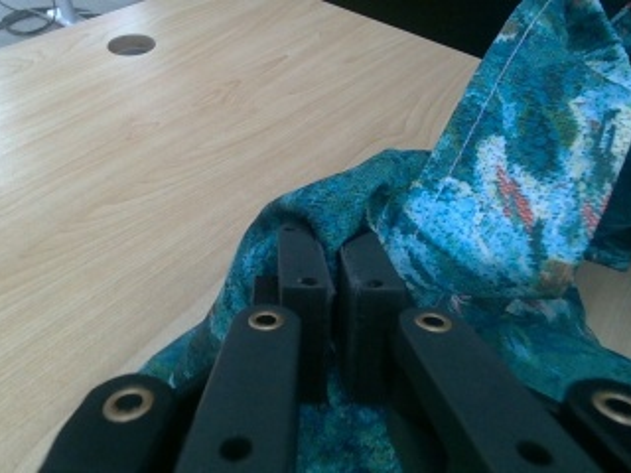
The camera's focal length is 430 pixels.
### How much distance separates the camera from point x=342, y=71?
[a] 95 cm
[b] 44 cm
b

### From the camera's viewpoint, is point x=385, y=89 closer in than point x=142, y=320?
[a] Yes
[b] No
b

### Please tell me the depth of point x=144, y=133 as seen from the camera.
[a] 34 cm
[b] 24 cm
a

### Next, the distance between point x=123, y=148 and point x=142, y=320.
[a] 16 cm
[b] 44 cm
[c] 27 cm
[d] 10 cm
a

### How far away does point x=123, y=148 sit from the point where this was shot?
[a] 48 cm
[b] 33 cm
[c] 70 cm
b

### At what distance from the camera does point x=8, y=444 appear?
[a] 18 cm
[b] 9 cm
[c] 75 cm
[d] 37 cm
a

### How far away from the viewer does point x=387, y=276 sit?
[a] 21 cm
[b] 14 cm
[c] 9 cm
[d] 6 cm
c

